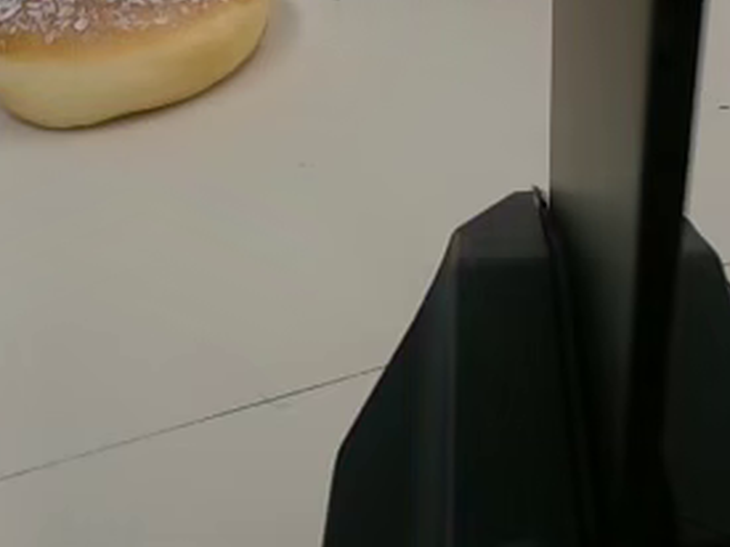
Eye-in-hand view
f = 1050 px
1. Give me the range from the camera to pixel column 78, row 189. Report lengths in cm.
29.2 cm
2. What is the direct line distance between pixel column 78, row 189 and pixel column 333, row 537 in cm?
24.0 cm
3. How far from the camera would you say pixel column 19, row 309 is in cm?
25.8 cm
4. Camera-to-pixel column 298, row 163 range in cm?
29.0 cm
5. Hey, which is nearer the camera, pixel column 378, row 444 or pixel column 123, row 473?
pixel column 378, row 444
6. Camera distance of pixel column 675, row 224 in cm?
5.5 cm
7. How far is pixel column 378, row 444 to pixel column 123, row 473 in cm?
15.2 cm
